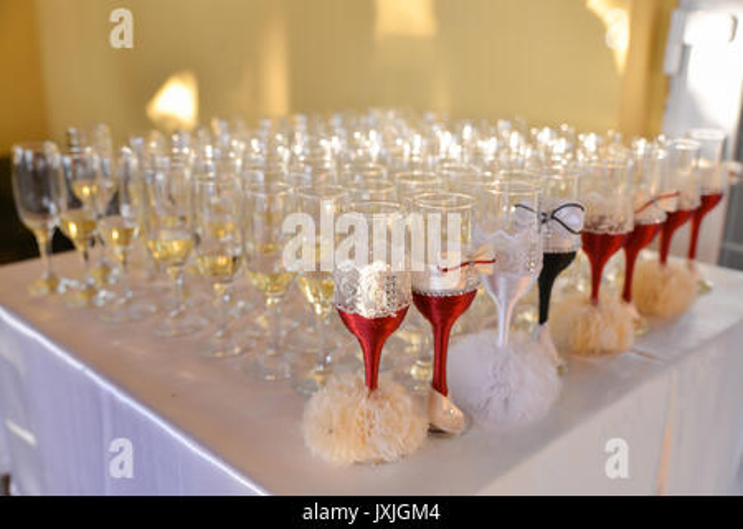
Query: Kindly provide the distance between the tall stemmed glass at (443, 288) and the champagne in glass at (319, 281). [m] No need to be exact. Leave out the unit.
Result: 0.14
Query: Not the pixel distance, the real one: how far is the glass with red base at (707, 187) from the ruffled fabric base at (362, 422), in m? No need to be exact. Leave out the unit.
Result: 0.65
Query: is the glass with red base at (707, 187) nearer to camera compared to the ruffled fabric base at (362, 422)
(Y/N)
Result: N.
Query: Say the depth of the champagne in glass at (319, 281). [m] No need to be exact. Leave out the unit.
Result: 1.02
